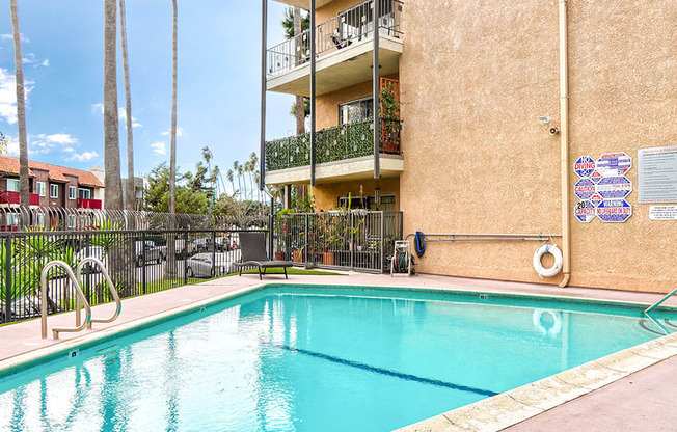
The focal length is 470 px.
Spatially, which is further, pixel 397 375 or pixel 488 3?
pixel 488 3

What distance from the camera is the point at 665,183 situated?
9.09m

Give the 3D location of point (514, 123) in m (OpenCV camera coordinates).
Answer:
(4.20, -2.22, 11.33)

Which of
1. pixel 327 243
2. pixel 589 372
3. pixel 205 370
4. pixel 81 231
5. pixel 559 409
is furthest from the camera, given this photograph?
pixel 327 243

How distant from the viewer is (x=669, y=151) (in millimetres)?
8984

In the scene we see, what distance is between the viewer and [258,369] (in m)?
5.38

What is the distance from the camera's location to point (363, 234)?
14242mm

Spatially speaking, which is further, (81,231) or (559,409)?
(81,231)

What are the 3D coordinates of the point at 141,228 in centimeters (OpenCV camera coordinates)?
(-429, 28, 1036)

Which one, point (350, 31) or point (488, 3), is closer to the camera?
point (488, 3)

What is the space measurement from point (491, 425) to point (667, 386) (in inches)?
72.3

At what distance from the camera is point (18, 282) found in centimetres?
745

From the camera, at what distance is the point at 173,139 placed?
92.1ft

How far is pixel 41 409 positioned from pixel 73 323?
2778 millimetres

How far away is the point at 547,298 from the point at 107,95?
41.1 feet

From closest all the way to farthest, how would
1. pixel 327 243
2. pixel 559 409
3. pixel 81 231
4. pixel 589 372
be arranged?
1. pixel 559 409
2. pixel 589 372
3. pixel 81 231
4. pixel 327 243

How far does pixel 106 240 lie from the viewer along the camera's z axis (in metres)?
9.22

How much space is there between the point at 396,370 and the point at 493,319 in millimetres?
3216

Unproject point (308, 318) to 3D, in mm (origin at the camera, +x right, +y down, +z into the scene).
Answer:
(-521, 1801, 8359)

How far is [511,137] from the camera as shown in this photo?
11375 mm

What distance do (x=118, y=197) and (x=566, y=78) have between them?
11.5 meters

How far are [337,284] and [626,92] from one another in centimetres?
726

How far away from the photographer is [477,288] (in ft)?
33.6
